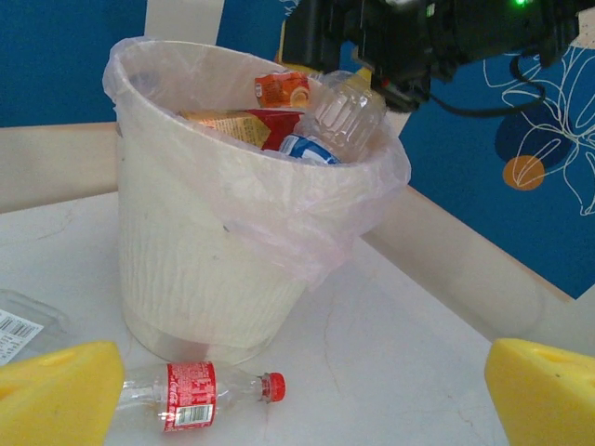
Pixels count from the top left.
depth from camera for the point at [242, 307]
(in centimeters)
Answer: 37 cm
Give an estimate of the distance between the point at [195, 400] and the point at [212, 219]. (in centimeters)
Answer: 19 cm
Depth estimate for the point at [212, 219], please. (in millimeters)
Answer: 282 mm
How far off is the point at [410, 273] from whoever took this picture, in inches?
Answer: 31 in
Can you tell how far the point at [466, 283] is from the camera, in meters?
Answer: 0.72 m
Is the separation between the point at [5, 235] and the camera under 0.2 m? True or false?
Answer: false
